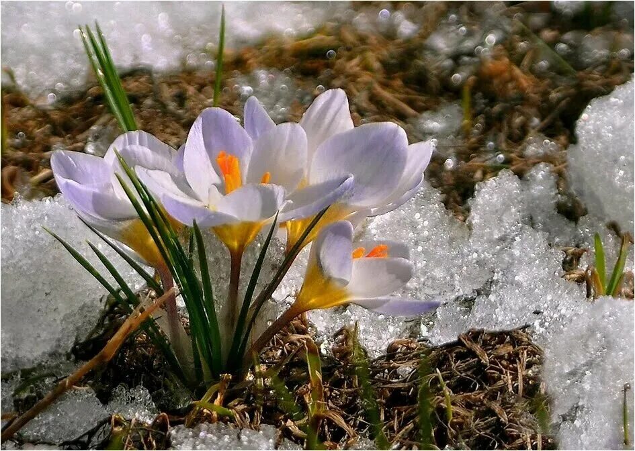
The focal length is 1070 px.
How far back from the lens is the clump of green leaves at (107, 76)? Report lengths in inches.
The clump of green leaves at (107, 76) sits about 12.5 in away.
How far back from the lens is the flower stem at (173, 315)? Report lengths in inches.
The flower stem at (173, 315) sits about 11.7 in away.
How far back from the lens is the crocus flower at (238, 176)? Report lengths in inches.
The crocus flower at (238, 176) sits about 11.1 in away.
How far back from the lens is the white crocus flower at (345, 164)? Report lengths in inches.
The white crocus flower at (345, 164) sits about 11.0 in away.
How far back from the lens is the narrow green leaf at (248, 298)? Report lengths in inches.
The narrow green leaf at (248, 298) sits about 11.4 in away.
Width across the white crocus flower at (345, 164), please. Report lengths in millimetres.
That'd be about 48 mm.
